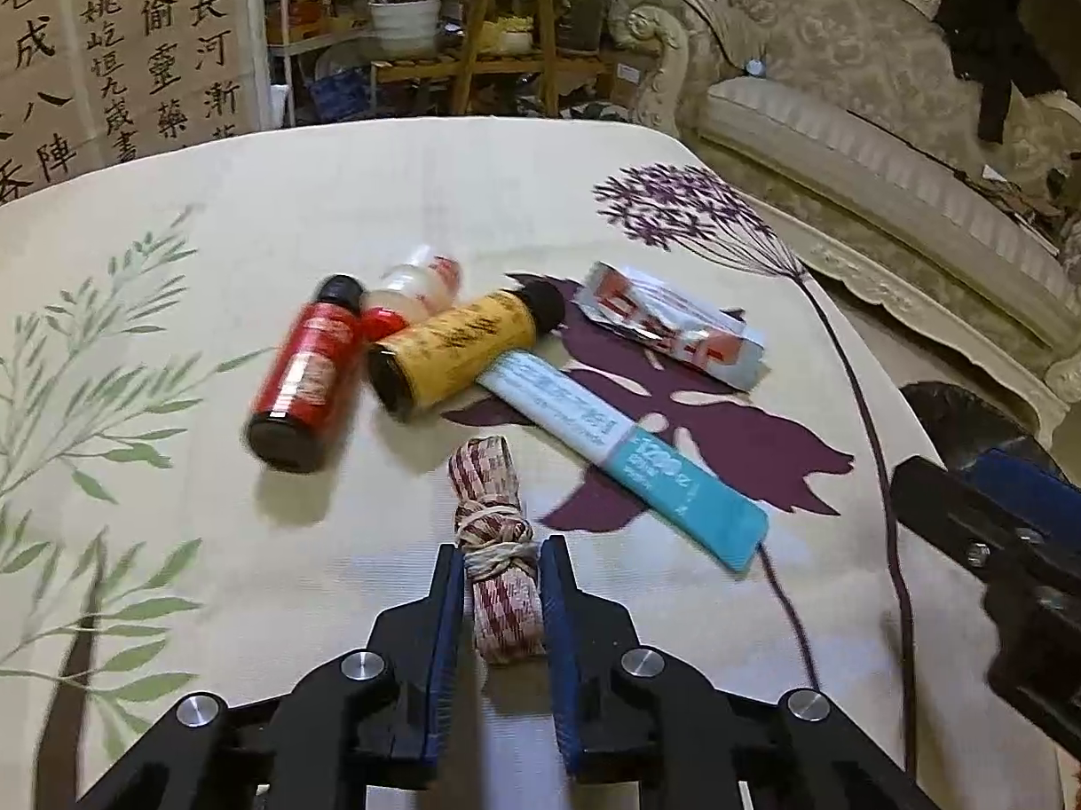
1. To get the yellow bottle near (457, 350) sliding toward the teal tube, which side of it do I hit, right or left, camera view?
[1] left
[2] right
[1]
2. Suppose each object is pasted where the other one was. Is the teal tube now to the right or left of the small white bottle near (419, 283)?
[1] left
[2] right
[1]
3. If you flipped this picture across its vertical axis, on which side of the small white bottle near (419, 283) would the crumpled red-and-white wrapper be: right or left?
[1] left
[2] right
[1]
4. In a Cartesian frame with y pointing up over the image, would subtracting the y of the small white bottle near (419, 283) from the y of the teal tube give a positive or negative number?
[1] positive
[2] negative
[2]
5. Which side, right or left, should the arm veer to avoid clipping the red bottle near (303, 384)?
[1] left
[2] right
[2]
